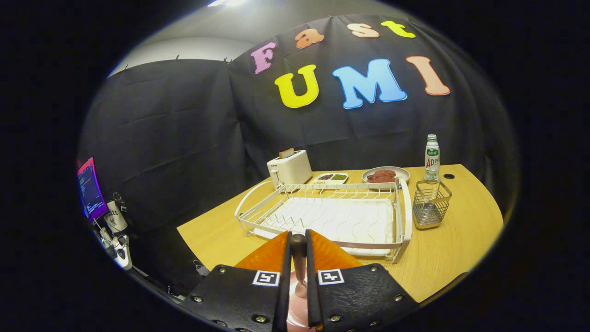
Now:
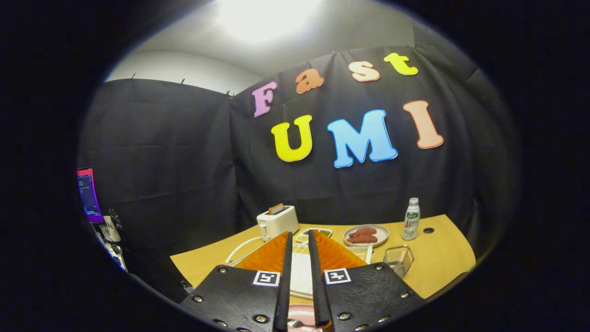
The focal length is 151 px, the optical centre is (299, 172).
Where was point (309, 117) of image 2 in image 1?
[312, 66]
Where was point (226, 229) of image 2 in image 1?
[235, 189]
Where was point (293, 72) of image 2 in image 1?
[291, 33]
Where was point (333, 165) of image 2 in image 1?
[343, 106]
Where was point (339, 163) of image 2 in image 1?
[348, 104]
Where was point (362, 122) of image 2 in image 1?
[368, 68]
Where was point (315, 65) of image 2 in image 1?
[313, 26]
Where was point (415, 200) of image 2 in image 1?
[433, 136]
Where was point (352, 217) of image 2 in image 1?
[368, 162]
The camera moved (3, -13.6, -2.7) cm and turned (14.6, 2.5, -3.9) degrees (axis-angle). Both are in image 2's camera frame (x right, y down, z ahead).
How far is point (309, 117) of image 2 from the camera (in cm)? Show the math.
In image 1: (312, 66)
Lens distortion: too large to triangulate
Depth ≈ 90.2 cm
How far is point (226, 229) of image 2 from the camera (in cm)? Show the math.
In image 1: (235, 189)
Lens distortion: too large to triangulate
Depth ≈ 101.3 cm
